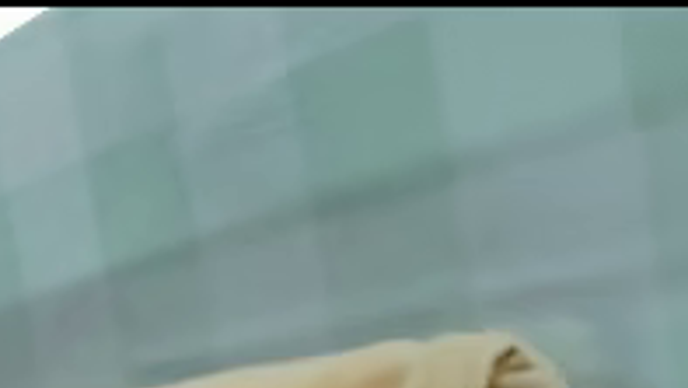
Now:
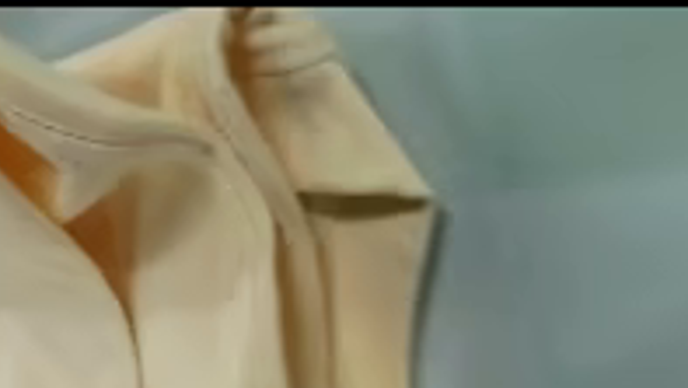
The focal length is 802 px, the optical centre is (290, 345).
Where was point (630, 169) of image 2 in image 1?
out of view
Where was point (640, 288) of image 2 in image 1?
out of view
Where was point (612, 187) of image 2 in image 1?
out of view
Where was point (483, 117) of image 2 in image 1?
out of view
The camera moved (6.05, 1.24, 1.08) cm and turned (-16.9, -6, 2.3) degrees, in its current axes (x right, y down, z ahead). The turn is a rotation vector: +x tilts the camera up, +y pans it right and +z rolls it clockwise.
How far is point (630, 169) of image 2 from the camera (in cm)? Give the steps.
Match in image 1: out of view, so can't triangulate
Depth ≈ 12.7 cm
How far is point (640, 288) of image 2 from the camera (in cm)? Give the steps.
Match in image 1: out of view, so can't triangulate
Depth ≈ 13.1 cm
